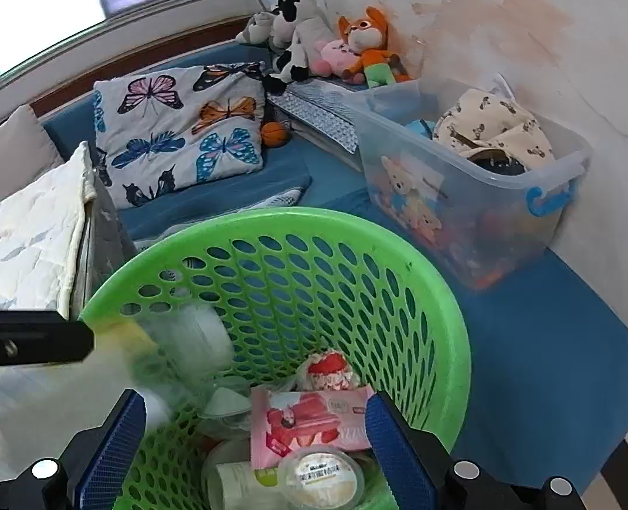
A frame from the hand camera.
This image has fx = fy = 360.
Which sits further from the lens, the spot at column 305, row 128 or the green basket at pixel column 440, row 298? Answer: the spot at column 305, row 128
Okay, the spot at column 360, row 369 versus the spot at column 529, row 319: which one's closer to the camera? Answer: the spot at column 360, row 369
Estimate the camera's range to the spot at column 3, row 360. Give it in cm. Answer: 8.8 cm
Could you estimate how far the spot at column 116, row 308 is from the camera? Give it in cm. Answer: 25.4 cm
Is the spot at column 386, row 405 or the spot at column 273, row 257 the nearer one? Answer: the spot at column 386, row 405
How far are the green basket at pixel column 440, row 298 and the spot at column 273, row 257 from each other? Give it in cm. Answer: 15.8 cm
